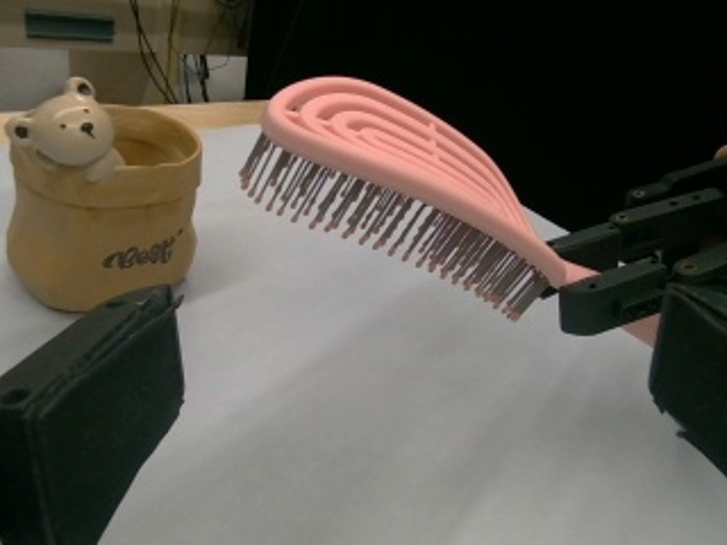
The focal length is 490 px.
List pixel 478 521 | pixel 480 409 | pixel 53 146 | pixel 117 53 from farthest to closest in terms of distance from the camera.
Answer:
pixel 117 53 → pixel 480 409 → pixel 478 521 → pixel 53 146

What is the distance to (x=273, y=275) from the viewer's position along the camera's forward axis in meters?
0.301

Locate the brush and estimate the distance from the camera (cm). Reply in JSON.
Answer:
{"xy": [394, 171], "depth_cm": 13.4}

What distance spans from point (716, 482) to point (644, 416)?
0.153ft

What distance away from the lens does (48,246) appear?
210 millimetres

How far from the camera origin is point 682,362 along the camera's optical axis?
0.269 ft

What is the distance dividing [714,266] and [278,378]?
0.187 m

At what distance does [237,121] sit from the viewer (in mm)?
518

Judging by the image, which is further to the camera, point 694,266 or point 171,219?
point 171,219

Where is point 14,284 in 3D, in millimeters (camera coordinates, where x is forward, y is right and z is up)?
(235, -169, -6)

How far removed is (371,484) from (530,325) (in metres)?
0.183

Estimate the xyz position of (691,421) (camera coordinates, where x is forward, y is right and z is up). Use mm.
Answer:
(81, 54, -25)

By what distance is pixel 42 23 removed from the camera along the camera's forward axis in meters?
1.192

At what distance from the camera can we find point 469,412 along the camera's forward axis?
258 millimetres

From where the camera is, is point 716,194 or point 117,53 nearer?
point 716,194

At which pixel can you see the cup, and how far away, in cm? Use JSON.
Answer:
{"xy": [96, 214], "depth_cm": 20.4}

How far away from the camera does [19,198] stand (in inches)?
8.29

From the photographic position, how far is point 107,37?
131.7 centimetres

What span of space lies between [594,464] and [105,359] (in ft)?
0.849
